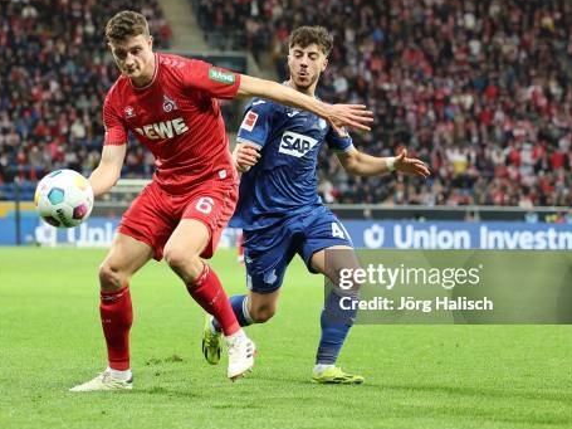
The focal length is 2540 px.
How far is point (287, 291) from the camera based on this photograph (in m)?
40.3

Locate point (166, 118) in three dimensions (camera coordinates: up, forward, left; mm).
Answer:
(618, 16426, 772)

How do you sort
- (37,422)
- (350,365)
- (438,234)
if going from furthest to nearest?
(438,234) → (350,365) → (37,422)

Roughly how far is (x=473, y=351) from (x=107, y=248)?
146 ft

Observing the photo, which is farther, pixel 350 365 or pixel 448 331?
pixel 448 331

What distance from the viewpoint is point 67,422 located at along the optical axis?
44.0ft

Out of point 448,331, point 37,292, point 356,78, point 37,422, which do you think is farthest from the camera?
point 356,78

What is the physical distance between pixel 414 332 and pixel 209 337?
28.3 feet

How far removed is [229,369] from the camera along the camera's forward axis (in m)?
16.5

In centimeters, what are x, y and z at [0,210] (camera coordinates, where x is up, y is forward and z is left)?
(10, 6741, 758)

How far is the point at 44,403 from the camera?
14.9 meters

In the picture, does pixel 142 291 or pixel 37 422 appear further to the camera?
pixel 142 291

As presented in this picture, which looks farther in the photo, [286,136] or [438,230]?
[438,230]

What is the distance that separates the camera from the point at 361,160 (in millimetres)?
19444

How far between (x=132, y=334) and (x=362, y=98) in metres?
53.4

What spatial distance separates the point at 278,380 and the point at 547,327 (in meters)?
11.2

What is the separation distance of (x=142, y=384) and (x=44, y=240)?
51.7m

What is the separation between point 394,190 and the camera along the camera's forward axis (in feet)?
226

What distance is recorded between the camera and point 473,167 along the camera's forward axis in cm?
7325

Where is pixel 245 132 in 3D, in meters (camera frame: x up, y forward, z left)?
(0.59, 18.21, 0.29)

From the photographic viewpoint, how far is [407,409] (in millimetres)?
14703

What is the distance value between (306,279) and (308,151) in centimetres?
2819

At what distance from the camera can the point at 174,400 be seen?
50.2ft
